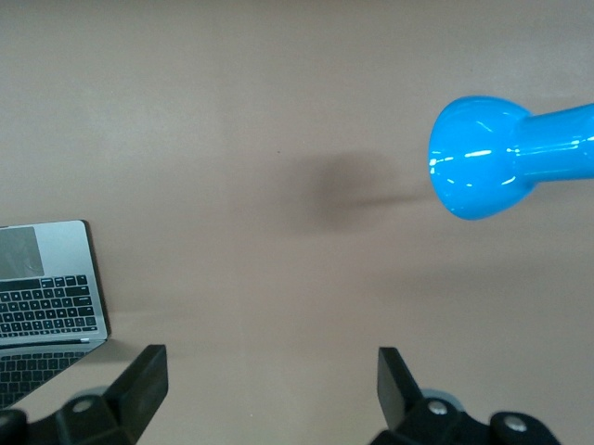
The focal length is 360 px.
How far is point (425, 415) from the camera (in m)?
0.101
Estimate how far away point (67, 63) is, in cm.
54.1
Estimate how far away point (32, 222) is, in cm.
58.7
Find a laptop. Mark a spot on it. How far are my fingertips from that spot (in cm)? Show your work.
Where the fingertips would meet: pixel (275, 354), depth: about 16.4 cm
Laptop: pixel (52, 306), depth: about 60.6 cm
Forward = object depth - fingertip depth = 60.6 - 16.4 = 44.2 cm
Right of the fingertips: about -41.0 cm
Down from the fingertips: about 8.1 cm
Distance = sqrt(forward^2 + right^2 + down^2) = sqrt(44.2^2 + (-41.0)^2 + 8.1^2) = 60.8 cm
